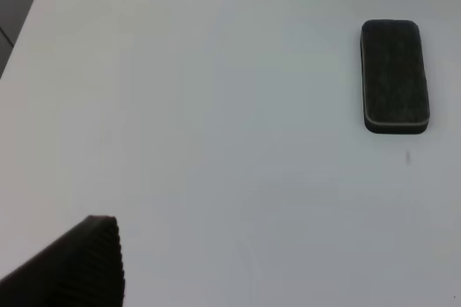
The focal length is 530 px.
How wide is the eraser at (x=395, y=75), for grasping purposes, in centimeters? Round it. 5 cm
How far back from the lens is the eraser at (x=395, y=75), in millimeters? 439 mm
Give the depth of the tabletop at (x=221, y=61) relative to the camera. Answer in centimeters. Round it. 47 cm
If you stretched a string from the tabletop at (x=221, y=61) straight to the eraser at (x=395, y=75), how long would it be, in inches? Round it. 6 in
